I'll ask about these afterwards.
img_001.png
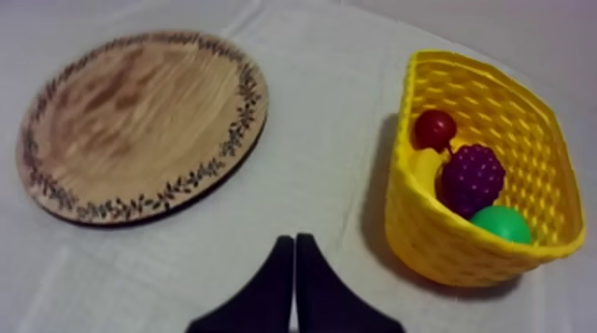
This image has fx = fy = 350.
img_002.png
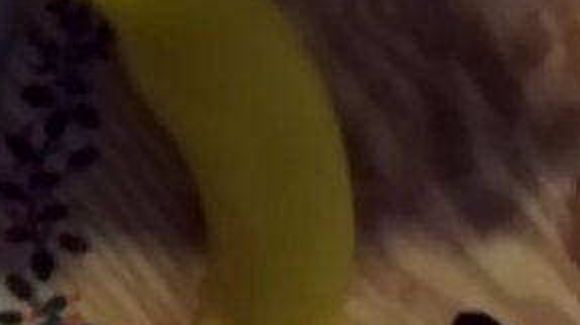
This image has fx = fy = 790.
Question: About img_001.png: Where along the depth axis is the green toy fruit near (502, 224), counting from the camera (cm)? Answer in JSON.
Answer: {"value_cm": 25.7}

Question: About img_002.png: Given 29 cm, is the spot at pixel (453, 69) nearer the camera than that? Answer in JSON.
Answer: {"value": true}

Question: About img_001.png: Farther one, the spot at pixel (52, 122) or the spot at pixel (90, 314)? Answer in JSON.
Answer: {"value": "spot at pixel (52, 122)"}

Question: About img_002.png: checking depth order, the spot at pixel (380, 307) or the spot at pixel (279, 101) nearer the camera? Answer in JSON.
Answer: {"value": "spot at pixel (279, 101)"}

